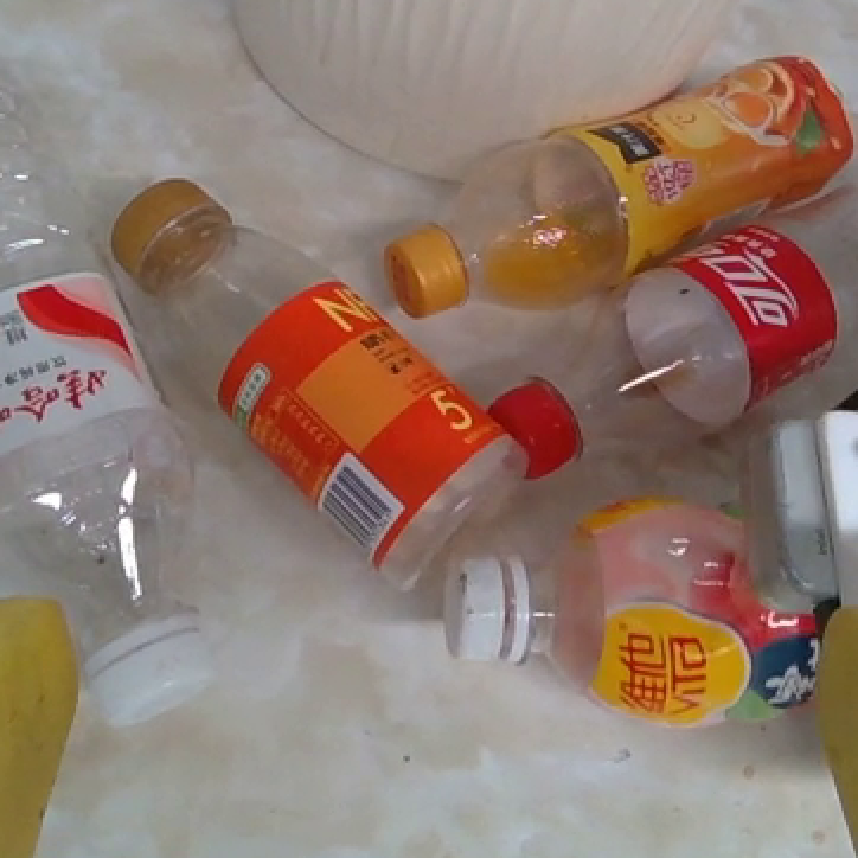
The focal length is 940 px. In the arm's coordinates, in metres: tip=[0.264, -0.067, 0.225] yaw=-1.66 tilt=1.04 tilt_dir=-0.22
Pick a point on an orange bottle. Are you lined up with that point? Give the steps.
Orange bottle: at (349, 423)
Going straight down, the gripper lands at: (288, 813)
Gap right in the picture ≈ 0.004 m
Gap up in the picture ≈ 0.098 m
Picture right, in the arm's axes = (cos(yaw), sin(yaw)) = (cos(-1.66), sin(-1.66)) = (-0.089, -0.996)
Picture up, in the arm's axes = (-sin(yaw), cos(yaw)) = (0.996, -0.089)
Move = gap right × picture right + gap up × picture up = 0.004 × (-0.089, -0.996) + 0.098 × (0.996, -0.089) = (0.097, -0.013) m
New position = tip + move = (0.264, -0.067) + (0.097, -0.013) = (0.361, -0.080) m
Length of the move = √(0.097² + (-0.013)²) = 0.098 m
Lined up (within 0.02 m)? 0.098 ≥ 0.02, so no
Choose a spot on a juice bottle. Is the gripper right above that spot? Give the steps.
Juice bottle: at (645, 183)
Going straight down, the gripper lands at: (288, 813)
Gap right in the picture ≈ 0.106 m
Gap up in the picture ≈ 0.200 m
Picture right, in the arm's axes = (cos(yaw), sin(yaw)) = (cos(-1.66), sin(-1.66)) = (-0.089, -0.996)
Picture up, in the arm's axes = (-sin(yaw), cos(yaw)) = (0.996, -0.089)
Move = gap right × picture right + gap up × picture up = 0.106 × (-0.089, -0.996) + 0.200 × (0.996, -0.089) = (0.190, -0.123) m
New position = tip + move = (0.264, -0.067) + (0.190, -0.123) = (0.454, -0.190) m
Length of the move = √(0.190² + (-0.123)²) = 0.226 m
Lined up (within 0.02 m)? 0.226 ≥ 0.02, so no
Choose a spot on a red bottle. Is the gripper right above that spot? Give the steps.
Red bottle: at (743, 314)
Going straight down, the gripper lands at: (288, 813)
Gap right in the picture ≈ 0.134 m
Gap up in the picture ≈ 0.148 m
Picture right, in the arm's axes = (cos(yaw), sin(yaw)) = (cos(-1.66), sin(-1.66)) = (-0.089, -0.996)
Picture up, in the arm's axes = (-sin(yaw), cos(yaw)) = (0.996, -0.089)
Move = gap right × picture right + gap up × picture up = 0.134 × (-0.089, -0.996) + 0.148 × (0.996, -0.089) = (0.135, -0.147) m
New position = tip + move = (0.264, -0.067) + (0.135, -0.147) = (0.399, -0.214) m
Length of the move = √(0.135² + (-0.147)²) = 0.200 m
Lined up (within 0.02 m)? 0.200 ≥ 0.02, so no
